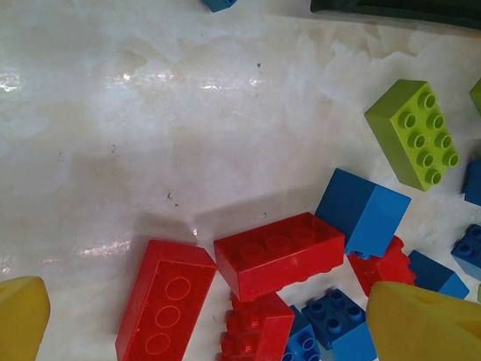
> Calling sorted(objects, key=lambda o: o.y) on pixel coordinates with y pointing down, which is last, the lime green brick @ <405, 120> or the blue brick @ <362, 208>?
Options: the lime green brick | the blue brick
the blue brick
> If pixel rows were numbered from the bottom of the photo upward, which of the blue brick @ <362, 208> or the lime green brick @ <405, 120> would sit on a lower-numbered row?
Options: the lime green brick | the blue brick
the blue brick
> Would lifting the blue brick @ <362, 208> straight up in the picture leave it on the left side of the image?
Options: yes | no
no
